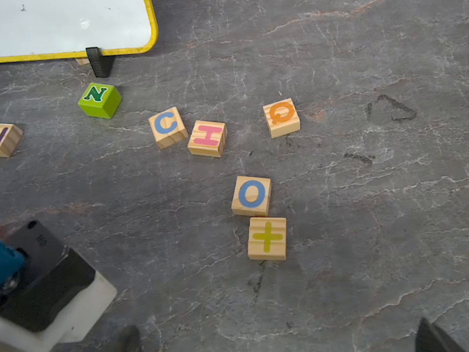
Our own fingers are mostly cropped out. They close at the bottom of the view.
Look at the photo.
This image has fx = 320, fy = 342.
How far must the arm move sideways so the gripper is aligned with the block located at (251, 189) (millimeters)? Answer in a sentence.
With respect to the gripper tips, the lateral displacement of the block located at (251, 189) is 24 mm to the left.
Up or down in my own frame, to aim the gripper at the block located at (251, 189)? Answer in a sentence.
In the gripper's frame, the vertical direction toward the block located at (251, 189) is down.
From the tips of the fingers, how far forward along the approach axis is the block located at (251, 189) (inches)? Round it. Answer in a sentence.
The axial distance from the jaws to the block located at (251, 189) is 7 in.
